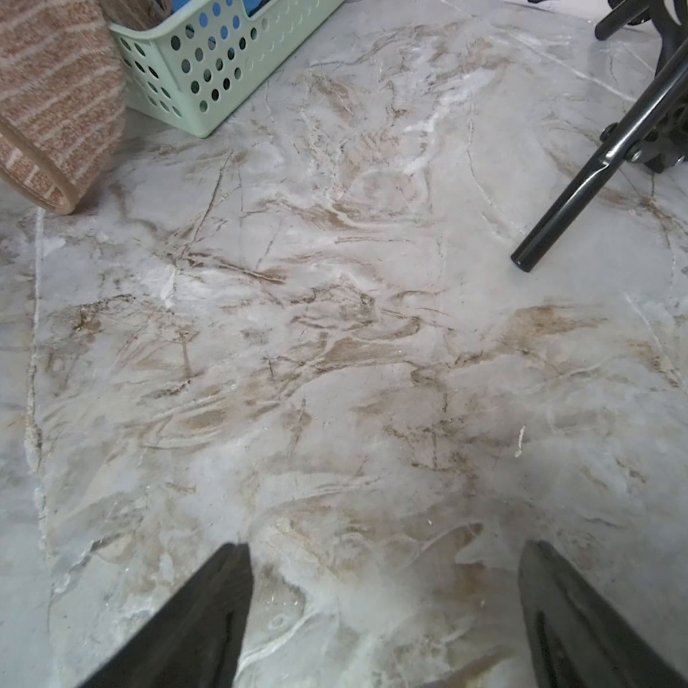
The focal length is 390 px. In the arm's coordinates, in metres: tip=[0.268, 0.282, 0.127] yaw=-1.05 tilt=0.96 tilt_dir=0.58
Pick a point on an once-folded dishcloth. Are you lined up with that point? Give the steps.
Once-folded dishcloth: pixel (26, 55)
Where the gripper would land, going straight down: (406, 563)
Gap right in the picture ≈ -0.229 m
Gap up in the picture ≈ 0.256 m
Picture right, in the arm's axes = (cos(yaw), sin(yaw)) = (cos(-1.05), sin(-1.05)) = (0.498, -0.867)
Picture up, in the arm's axes = (-sin(yaw), cos(yaw)) = (0.867, 0.498)
Move = gap right × picture right + gap up × picture up = -0.229 × (0.498, -0.867) + 0.256 × (0.867, 0.498) = (0.108, 0.326) m
New position = tip + move = (0.268, 0.282) + (0.108, 0.326) = (0.376, 0.608) m
Distance to move = √(0.108² + 0.326²) = 0.343 m
Lined up (within 0.02 m)? 0.343 ≥ 0.02, so no
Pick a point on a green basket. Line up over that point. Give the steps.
Green basket: pixel (198, 63)
Where the gripper would land, going straight down: (406, 563)
Gap right in the picture ≈ -0.150 m
Gap up in the picture ≈ 0.309 m
Picture right, in the arm's axes = (cos(yaw), sin(yaw)) = (cos(-1.05), sin(-1.05)) = (0.498, -0.867)
Picture up, in the arm's axes = (-sin(yaw), cos(yaw)) = (0.867, 0.498)
Move = gap right × picture right + gap up × picture up = -0.150 × (0.498, -0.867) + 0.309 × (0.867, 0.498) = (0.193, 0.284) m
New position = tip + move = (0.268, 0.282) + (0.193, 0.284) = (0.461, 0.566) m
Distance to move = √(0.193² + 0.284²) = 0.343 m
Lined up already (within 0.02 m)? 0.343 ≥ 0.02, so no
